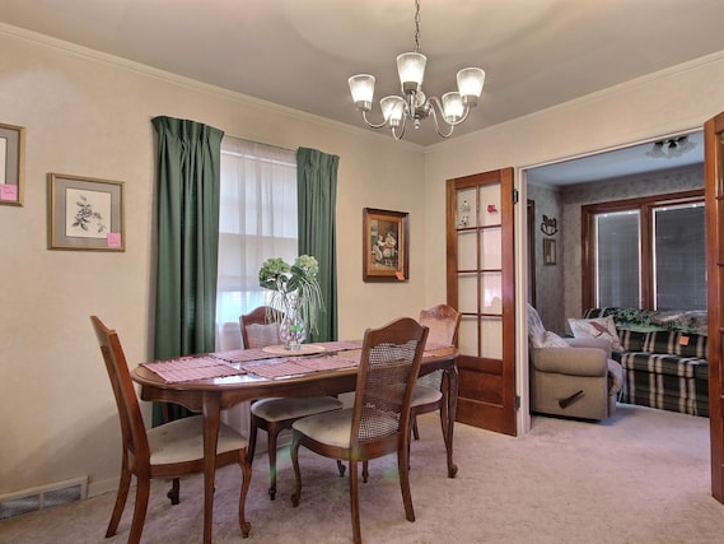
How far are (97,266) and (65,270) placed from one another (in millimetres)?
156

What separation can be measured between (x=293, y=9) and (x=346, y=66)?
24.4 inches

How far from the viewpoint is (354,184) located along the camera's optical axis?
3.83 meters

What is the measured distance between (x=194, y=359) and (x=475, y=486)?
1770mm

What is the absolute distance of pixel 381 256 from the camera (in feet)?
13.1

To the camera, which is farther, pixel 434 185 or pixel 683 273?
pixel 683 273

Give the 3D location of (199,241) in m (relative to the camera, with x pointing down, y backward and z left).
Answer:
(-0.20, -2.85, 1.04)

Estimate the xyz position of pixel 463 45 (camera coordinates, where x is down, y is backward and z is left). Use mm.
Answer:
(-1260, -2443, -567)

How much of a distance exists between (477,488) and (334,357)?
114cm

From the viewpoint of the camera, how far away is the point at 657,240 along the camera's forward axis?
5475 mm

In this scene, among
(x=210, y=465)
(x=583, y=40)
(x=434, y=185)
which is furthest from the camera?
(x=434, y=185)

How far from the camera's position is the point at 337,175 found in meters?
3.70

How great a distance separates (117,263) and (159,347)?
0.56 meters

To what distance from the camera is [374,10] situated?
213cm

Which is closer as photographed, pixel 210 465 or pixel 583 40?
pixel 210 465

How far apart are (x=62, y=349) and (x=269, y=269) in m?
1.22

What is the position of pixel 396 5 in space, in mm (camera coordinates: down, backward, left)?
(-1260, -2089, -163)

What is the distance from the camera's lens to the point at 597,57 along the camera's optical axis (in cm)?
259

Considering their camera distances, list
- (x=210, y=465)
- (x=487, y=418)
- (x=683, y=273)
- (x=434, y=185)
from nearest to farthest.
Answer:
(x=210, y=465), (x=487, y=418), (x=434, y=185), (x=683, y=273)

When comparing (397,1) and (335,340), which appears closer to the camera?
(397,1)

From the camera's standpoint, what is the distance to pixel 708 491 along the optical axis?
8.06 ft

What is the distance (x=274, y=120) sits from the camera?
335cm

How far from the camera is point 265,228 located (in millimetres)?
3278
